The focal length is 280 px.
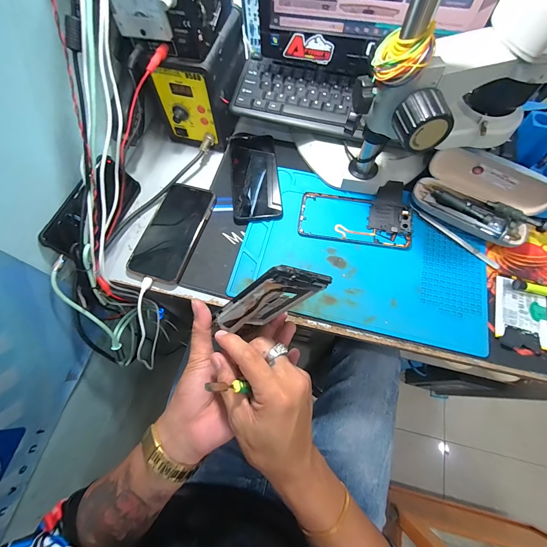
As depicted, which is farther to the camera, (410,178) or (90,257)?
(410,178)

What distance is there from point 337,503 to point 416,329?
0.213 meters

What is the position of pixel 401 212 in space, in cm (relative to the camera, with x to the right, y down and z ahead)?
(19.0, -9.1, 41.8)

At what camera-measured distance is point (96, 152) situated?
324 millimetres

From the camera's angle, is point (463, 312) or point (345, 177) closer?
point (463, 312)

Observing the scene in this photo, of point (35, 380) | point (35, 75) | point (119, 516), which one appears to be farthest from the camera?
point (35, 380)

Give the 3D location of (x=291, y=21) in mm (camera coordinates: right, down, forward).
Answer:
(24, -348, 385)

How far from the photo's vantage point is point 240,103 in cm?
44.8

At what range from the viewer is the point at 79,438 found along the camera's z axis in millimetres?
506

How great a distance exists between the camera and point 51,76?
328mm

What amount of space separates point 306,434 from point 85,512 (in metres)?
0.248

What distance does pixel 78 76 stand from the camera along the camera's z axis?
286 millimetres

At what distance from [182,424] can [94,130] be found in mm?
322

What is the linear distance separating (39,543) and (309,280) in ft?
1.132

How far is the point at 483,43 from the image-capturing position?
0.288m

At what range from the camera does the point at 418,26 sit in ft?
0.838

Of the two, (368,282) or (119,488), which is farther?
(368,282)

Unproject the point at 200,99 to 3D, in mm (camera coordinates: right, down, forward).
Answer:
(-106, -253, 409)

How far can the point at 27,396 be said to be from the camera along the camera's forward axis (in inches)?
15.02

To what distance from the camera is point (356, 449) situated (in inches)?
17.49

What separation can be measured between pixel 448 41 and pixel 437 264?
0.851 ft

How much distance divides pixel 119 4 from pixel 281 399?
460 millimetres

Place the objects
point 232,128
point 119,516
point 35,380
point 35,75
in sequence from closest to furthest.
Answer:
1. point 119,516
2. point 35,75
3. point 35,380
4. point 232,128
